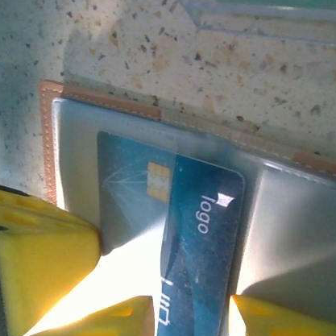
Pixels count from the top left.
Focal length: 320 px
fingertip line-up move for the blue credit card located at <202, 240> (cm) ... 0.3 to the right, 1.6 up
the blue credit card located at <202, 240> depth from viewpoint (cm) ... 9.8
